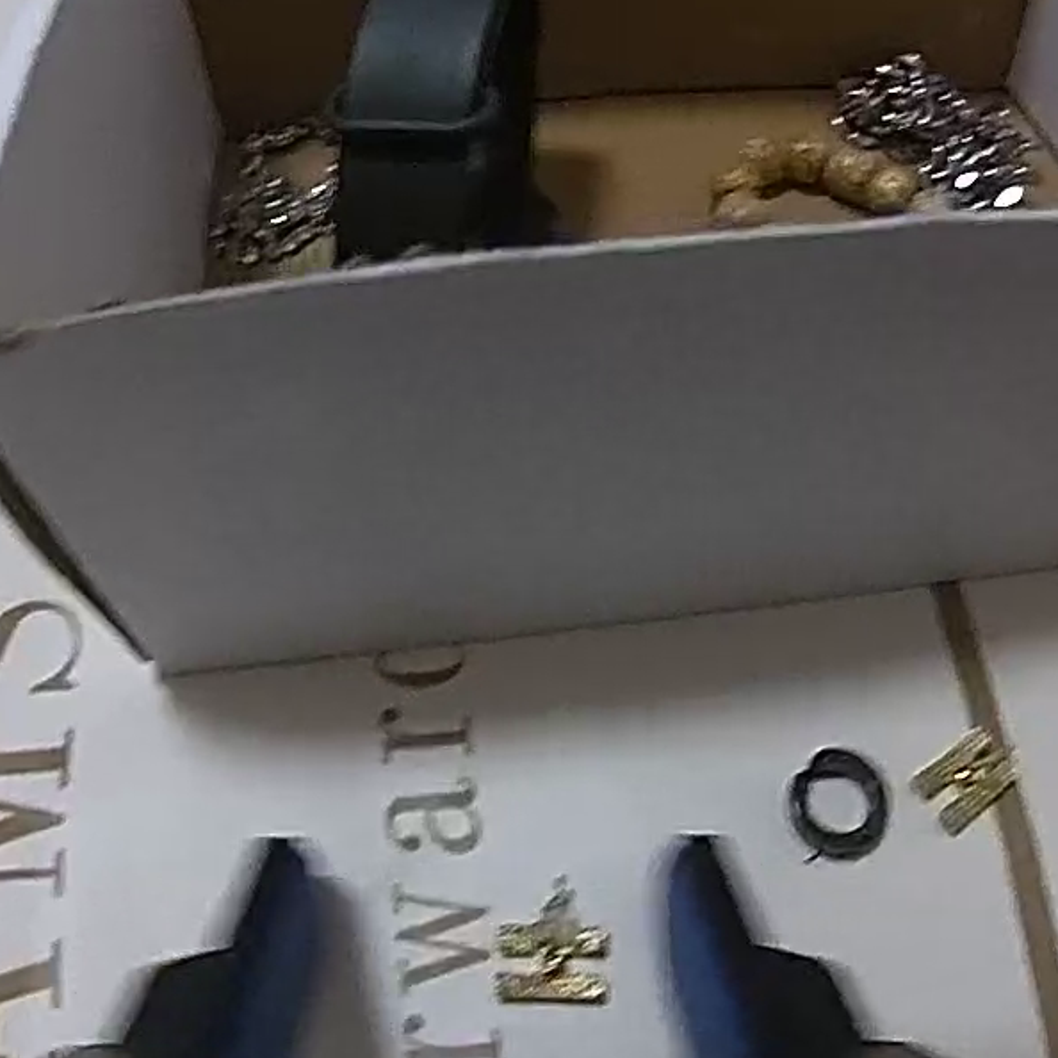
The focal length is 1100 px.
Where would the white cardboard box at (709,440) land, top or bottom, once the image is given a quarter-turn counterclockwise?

Top.

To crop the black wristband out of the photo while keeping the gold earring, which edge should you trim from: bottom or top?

Top.

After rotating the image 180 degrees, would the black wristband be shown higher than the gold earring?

No.

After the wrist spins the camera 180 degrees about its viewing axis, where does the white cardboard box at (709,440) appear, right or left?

Left.

